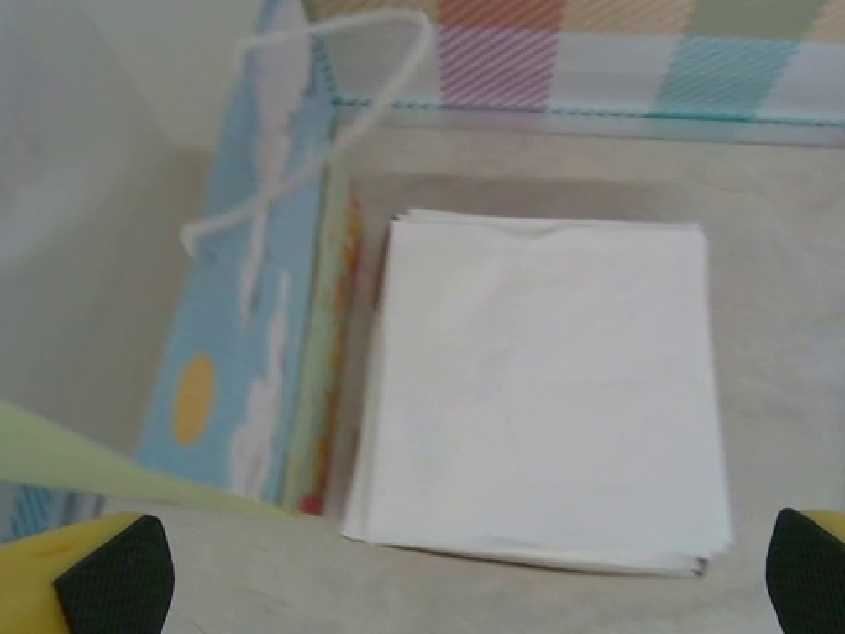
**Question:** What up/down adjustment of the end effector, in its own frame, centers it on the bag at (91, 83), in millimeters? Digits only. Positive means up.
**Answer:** +29

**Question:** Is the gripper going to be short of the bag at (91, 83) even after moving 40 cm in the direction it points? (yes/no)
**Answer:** No.

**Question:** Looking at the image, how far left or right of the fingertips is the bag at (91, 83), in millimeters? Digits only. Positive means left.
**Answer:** +171

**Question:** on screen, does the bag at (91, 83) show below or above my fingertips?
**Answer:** Above.

